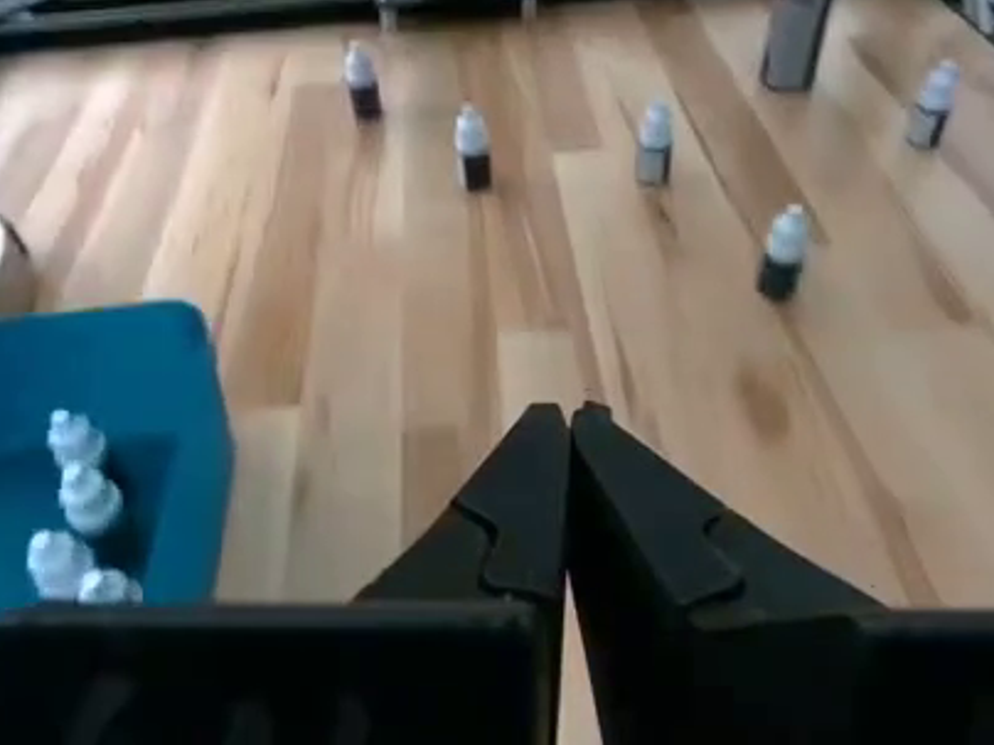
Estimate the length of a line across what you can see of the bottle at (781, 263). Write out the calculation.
True size ≈ 4.8 cm
Edge pixels: (775, 298), (794, 204)
Size in the image = sqrt((794 - 775)^2 + (298 - 204)^2) = 96 px
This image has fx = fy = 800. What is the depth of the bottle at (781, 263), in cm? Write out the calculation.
Depth = focal length * true size / size in the image = 800 * 4.8 / 96 = 40.0 cm
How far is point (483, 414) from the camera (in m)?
0.362
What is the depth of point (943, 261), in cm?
41.7
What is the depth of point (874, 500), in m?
0.311
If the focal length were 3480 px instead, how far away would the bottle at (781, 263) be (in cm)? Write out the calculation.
Depth = focal length * true size / size in the image = 3480 * 4.8 / 96 = 174.0 cm
